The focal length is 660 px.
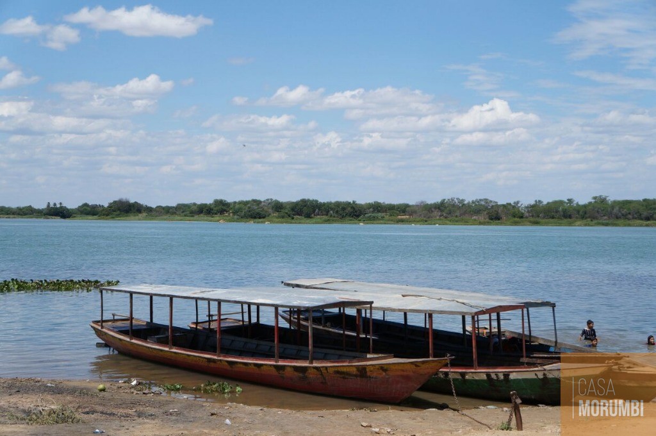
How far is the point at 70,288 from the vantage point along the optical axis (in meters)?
33.0

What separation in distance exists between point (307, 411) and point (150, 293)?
6503mm

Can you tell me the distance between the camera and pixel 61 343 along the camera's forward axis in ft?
66.6

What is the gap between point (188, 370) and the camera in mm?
16625

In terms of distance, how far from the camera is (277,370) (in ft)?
47.5

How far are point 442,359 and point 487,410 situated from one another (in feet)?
5.68

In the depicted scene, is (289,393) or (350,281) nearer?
(289,393)

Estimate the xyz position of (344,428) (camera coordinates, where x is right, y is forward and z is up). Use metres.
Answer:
(0.29, 11.85, -3.79)

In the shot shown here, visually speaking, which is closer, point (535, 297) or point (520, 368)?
point (520, 368)

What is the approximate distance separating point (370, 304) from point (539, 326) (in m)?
12.1

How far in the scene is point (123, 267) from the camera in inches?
1876

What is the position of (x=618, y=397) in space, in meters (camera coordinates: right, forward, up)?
(5.79, 13.12, -3.57)

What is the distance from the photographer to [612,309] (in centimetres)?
2850

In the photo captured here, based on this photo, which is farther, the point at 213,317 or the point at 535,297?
the point at 535,297

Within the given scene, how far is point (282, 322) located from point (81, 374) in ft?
28.4

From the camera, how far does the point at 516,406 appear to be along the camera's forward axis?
10.9m

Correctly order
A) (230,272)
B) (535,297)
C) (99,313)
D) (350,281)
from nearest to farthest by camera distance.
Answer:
(350,281), (99,313), (535,297), (230,272)

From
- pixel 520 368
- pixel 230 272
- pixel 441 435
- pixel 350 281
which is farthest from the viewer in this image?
pixel 230 272

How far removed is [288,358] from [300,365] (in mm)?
1685

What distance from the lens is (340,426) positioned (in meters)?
12.0

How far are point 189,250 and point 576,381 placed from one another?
59.9 meters

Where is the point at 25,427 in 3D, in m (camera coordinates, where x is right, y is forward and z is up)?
(-4.93, 10.73, -3.42)

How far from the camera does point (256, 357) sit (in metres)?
16.1
